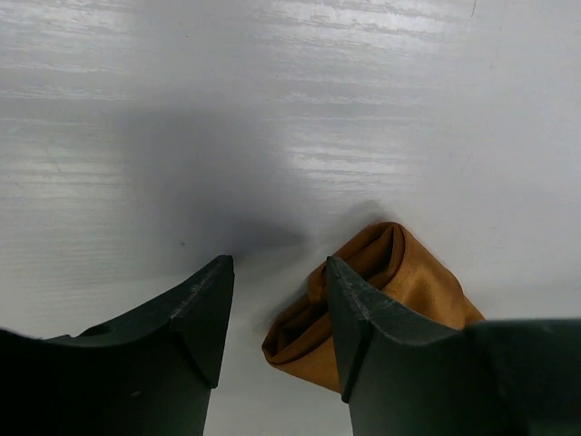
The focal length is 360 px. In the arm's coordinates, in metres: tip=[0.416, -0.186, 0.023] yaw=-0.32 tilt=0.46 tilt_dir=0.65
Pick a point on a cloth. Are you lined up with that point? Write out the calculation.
Cloth: pixel (386, 254)
Going straight down, the gripper lands at: (276, 255)
Error right in the picture ≈ 0.046 m
Error up in the picture ≈ -0.001 m
Picture right, in the arm's axes = (cos(yaw), sin(yaw)) = (cos(-0.32), sin(-0.32)) = (0.949, -0.315)
Picture up, in the arm's axes = (-sin(yaw), cos(yaw)) = (0.315, 0.949)
Move = error right × picture right + error up × picture up = 0.046 × (0.949, -0.315) + (-0.001) × (0.315, 0.949) = (0.043, -0.015) m
Target = tip + move = (0.416, -0.186) + (0.043, -0.015) = (0.459, -0.201) m
Length of the move = √(0.043² + (-0.015)²) = 0.046 m
Lined up (within 0.02 m)? 0.046 ≥ 0.02, so no
